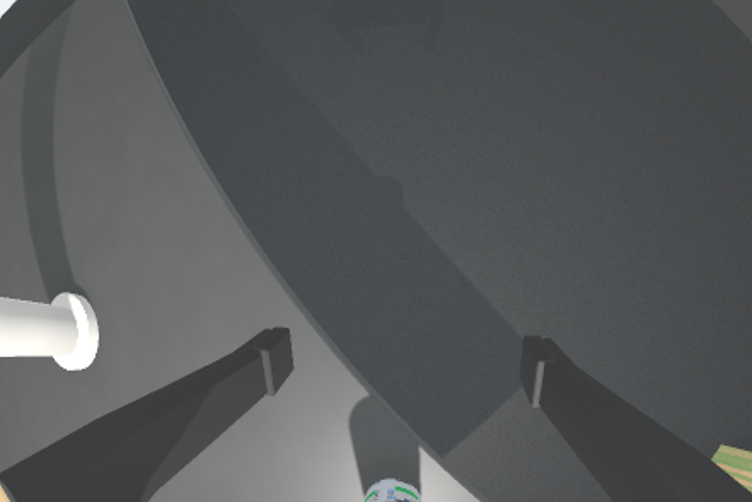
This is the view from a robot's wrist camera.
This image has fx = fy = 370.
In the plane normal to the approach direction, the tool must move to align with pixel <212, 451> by twenty-one centimetres left and nineteen centimetres down.
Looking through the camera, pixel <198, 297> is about thirty-two centimetres away.
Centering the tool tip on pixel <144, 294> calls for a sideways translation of thirty centimetres left.
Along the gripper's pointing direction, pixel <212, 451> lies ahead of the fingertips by thirteen centimetres.
